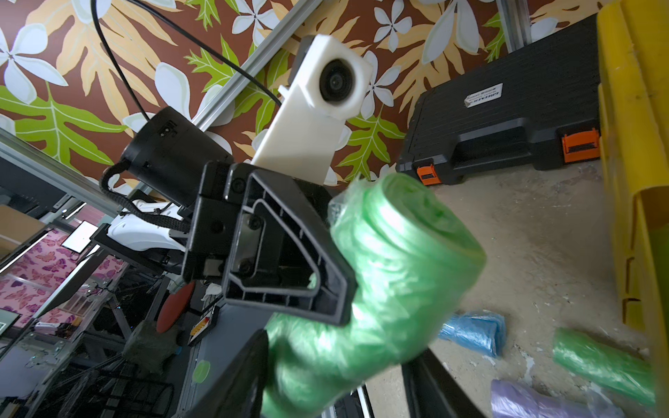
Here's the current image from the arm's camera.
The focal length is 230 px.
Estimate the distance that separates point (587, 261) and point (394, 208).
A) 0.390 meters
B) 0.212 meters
A)

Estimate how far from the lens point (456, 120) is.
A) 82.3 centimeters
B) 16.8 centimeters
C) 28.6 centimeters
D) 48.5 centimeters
D)

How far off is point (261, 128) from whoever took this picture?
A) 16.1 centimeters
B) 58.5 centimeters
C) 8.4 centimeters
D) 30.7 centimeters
B)

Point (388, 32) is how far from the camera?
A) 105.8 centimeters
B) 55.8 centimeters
B)

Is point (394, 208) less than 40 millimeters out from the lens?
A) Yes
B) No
B)

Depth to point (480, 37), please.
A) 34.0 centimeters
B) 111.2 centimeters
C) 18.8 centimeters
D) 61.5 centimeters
D)

